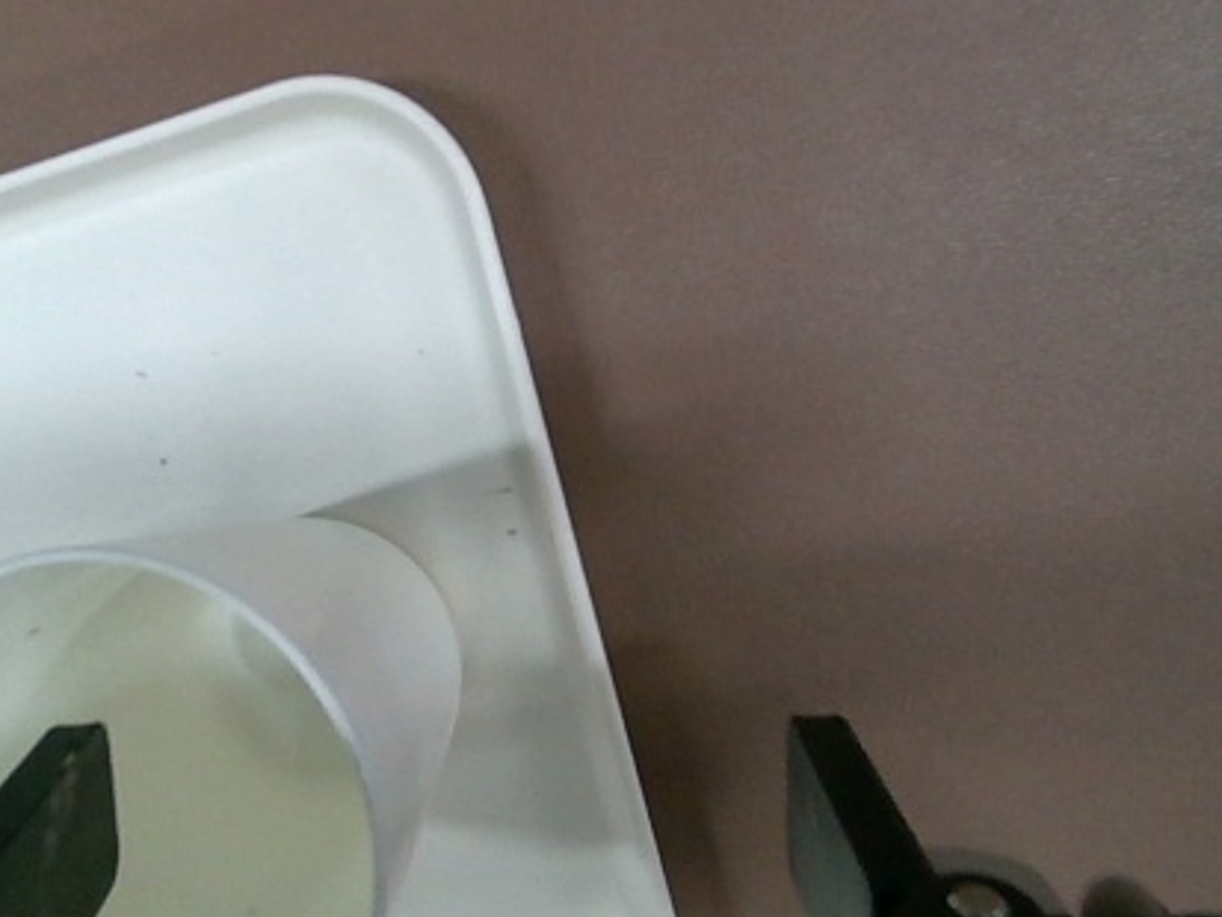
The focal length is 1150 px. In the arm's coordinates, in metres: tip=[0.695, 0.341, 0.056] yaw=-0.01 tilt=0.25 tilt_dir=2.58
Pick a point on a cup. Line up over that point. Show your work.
Cup: at (285, 767)
Spot straight below the gripper: (526, 637)
Error right in the image ≈ -0.047 m
Error up in the image ≈ -0.025 m
Image right, in the arm's axes = (cos(yaw), sin(yaw)) = (cos(-0.01), sin(-0.01)) = (1.000, -0.010)
Image up, in the arm's axes = (-sin(yaw), cos(yaw)) = (0.010, 1.000)
Move = error right · image right + error up · image up = -0.047 · (1.000, -0.010) + (-0.025) · (0.010, 1.000) = (-0.047, -0.025) m
Target = tip + move = (0.695, 0.341) + (-0.047, -0.025) = (0.648, 0.316) m
Length of the move = √((-0.047)² + (-0.025)²) = 0.053 m
Lined up before moving (within 0.02 m)? 0.053 ≥ 0.02, so no
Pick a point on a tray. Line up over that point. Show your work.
Tray: at (232, 315)
Spot straight below the gripper: (526, 637)
Error right in the image ≈ -0.059 m
Error up in the image ≈ 0.062 m
Image right, in the arm's axes = (cos(yaw), sin(yaw)) = (cos(-0.01), sin(-0.01)) = (1.000, -0.010)
Image up, in the arm's axes = (-sin(yaw), cos(yaw)) = (0.010, 1.000)
Move = error right · image right + error up · image up = -0.059 · (1.000, -0.010) + 0.062 · (0.010, 1.000) = (-0.058, 0.063) m
Target = tip + move = (0.695, 0.341) + (-0.058, 0.063) = (0.637, 0.404) m
Length of the move = √((-0.058)² + 0.063²) = 0.086 m
Lined up before moving (within 0.02 m)? 0.086 ≥ 0.02, so no
